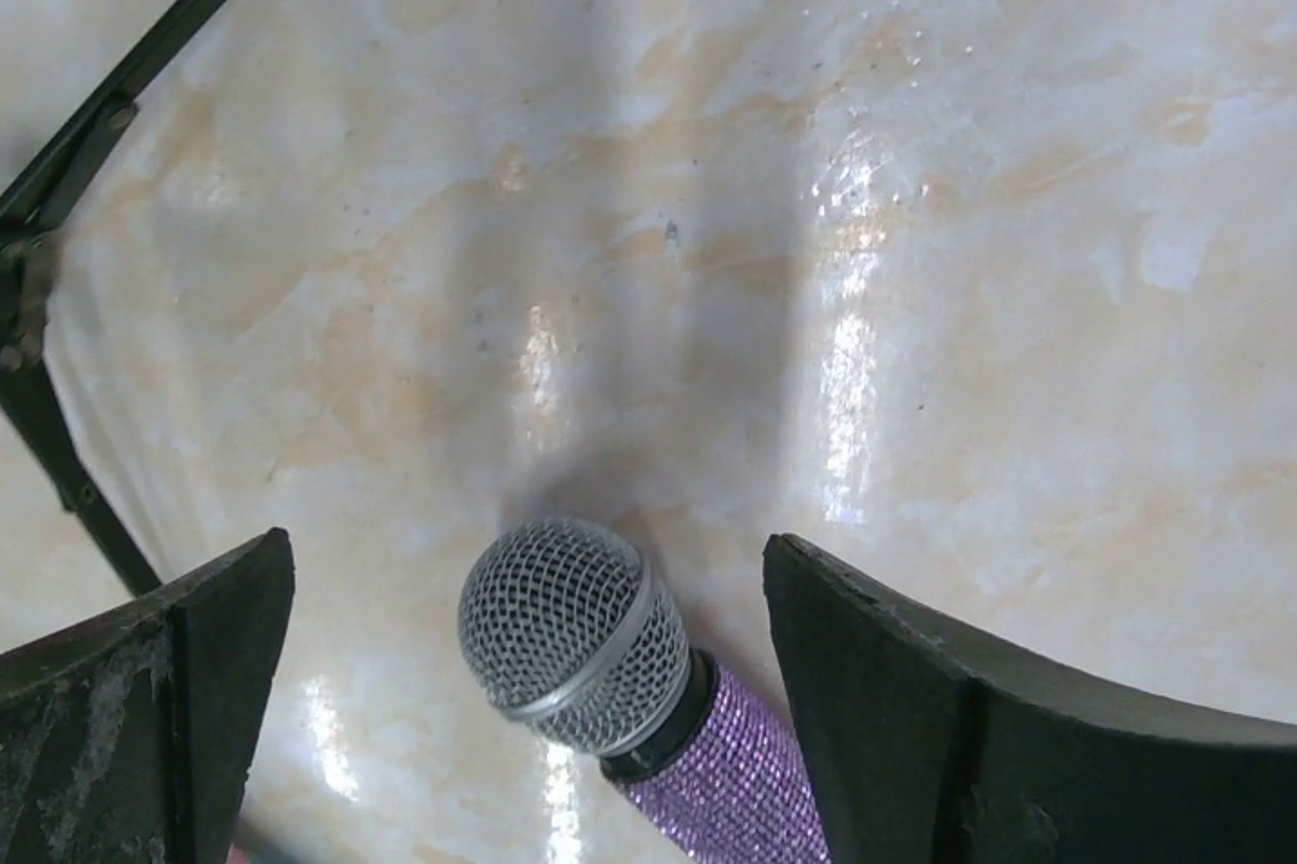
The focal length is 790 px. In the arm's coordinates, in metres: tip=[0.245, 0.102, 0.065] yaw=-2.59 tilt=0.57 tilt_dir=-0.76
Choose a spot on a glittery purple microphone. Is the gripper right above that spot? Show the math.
Glittery purple microphone: at (587, 665)
Spot straight below the gripper: (566, 452)
Gap right in the image ≈ 0.012 m
Gap up in the image ≈ -0.032 m
Image right, in the arm's axes = (cos(yaw), sin(yaw)) = (cos(-2.59), sin(-2.59)) = (-0.852, -0.524)
Image up, in the arm's axes = (-sin(yaw), cos(yaw)) = (0.524, -0.852)
Move = gap right × image right + gap up × image up = 0.012 × (-0.852, -0.524) + (-0.032) × (0.524, -0.852) = (-0.027, 0.021) m
Target = tip + move = (0.245, 0.102) + (-0.027, 0.021) = (0.218, 0.123) m
Distance to move = √((-0.027)² + 0.021²) = 0.034 m
Lined up (within 0.02 m)? 0.034 ≥ 0.02, so no
